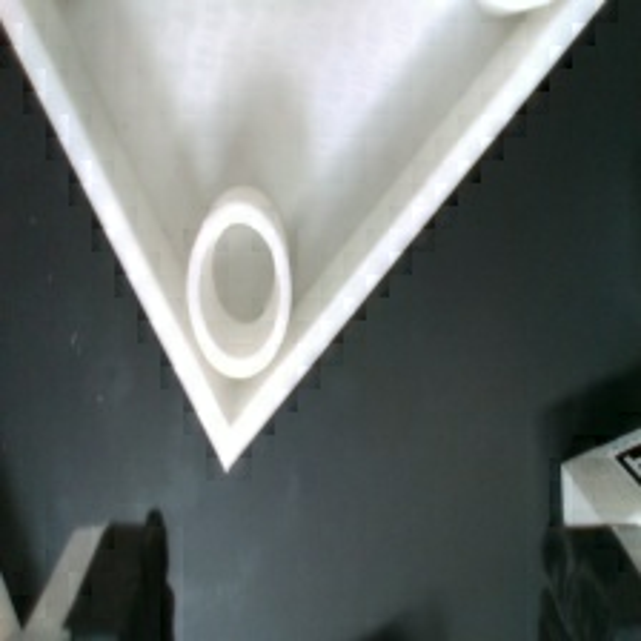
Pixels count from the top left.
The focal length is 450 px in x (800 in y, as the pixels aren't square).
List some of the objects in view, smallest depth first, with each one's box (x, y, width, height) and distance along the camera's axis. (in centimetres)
white plastic ring: [186, 189, 106, 189]; 15.0 cm
white tray: [0, 0, 601, 469]; 16.5 cm
white box: [561, 429, 80, 98]; 18.7 cm

